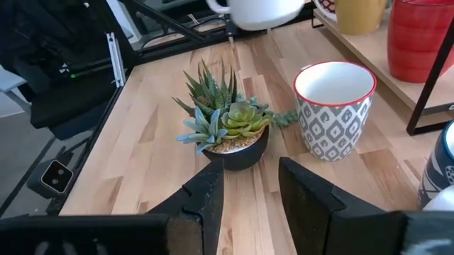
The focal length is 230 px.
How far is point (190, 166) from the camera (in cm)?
35.6
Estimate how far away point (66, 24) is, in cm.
123.8
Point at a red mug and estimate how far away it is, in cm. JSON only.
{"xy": [421, 17], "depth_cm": 24.4}
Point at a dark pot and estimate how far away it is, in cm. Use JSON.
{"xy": [242, 159], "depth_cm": 29.2}
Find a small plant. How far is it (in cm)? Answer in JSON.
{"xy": [245, 120], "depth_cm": 28.4}
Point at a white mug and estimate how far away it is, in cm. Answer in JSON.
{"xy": [257, 14], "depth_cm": 27.8}
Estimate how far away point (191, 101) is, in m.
0.485
